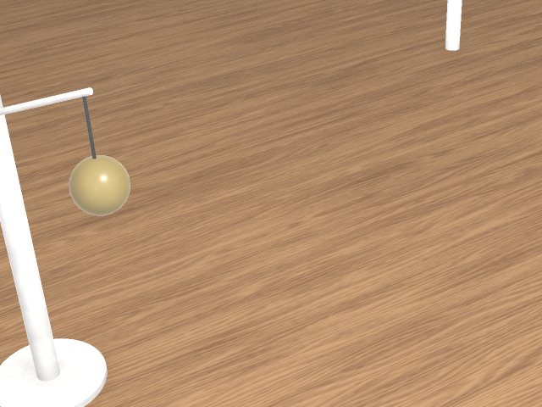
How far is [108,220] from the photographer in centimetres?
136.2

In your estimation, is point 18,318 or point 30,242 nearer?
point 30,242

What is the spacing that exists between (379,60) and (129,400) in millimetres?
1010

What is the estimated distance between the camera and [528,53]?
1.82m

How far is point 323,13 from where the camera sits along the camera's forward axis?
207.9 cm

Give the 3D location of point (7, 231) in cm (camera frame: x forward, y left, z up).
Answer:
(94.4, 26.8, -2.9)

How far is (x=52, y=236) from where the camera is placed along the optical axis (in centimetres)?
133.3

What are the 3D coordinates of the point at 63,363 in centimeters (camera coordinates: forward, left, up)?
(107.0, 23.8, -18.4)

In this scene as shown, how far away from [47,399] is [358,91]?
0.91 metres

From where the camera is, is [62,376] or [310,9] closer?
[62,376]

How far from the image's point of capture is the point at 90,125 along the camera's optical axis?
0.84 metres

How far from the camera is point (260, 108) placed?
5.463ft

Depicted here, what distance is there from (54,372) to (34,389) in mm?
28

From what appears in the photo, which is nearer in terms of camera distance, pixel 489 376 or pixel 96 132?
pixel 489 376

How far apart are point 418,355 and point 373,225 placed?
0.934 ft

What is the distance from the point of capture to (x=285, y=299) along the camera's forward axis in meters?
1.18

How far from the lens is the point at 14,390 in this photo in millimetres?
1035

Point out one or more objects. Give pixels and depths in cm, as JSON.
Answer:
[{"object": "ball", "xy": [99, 185], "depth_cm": 84.4}]
